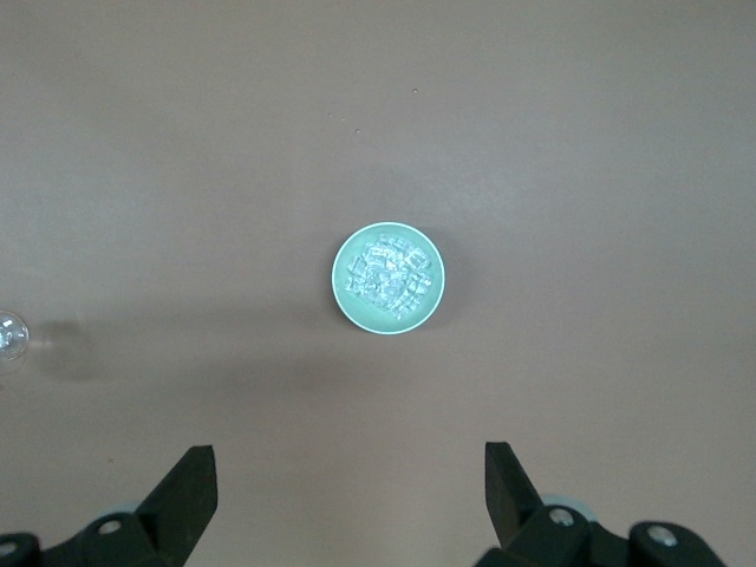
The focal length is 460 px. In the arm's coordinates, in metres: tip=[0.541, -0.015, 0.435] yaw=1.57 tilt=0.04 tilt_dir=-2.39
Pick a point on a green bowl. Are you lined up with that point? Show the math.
Green bowl: at (360, 312)
Spot straight below the gripper: (378, 304)
Gap right in the picture: about -0.022 m
Gap up in the picture: about -0.009 m
Picture right, in the arm's axes = (cos(yaw), sin(yaw)) = (cos(1.57), sin(1.57)) = (0.001, 1.000)
Picture up, in the arm's axes = (-sin(yaw), cos(yaw)) = (-1.000, 0.001)
Move = gap right * picture right + gap up * picture up = -0.022 * (0.001, 1.000) + (-0.009) * (-1.000, 0.001) = (0.009, -0.022) m
New position = tip + move = (0.541, -0.015) + (0.009, -0.022) = (0.550, -0.037) m
Length of the move = sqrt(0.009^2 + (-0.022)^2) = 0.024 m
Lined up (within 0.02 m)? 0.024 >= 0.02, so no
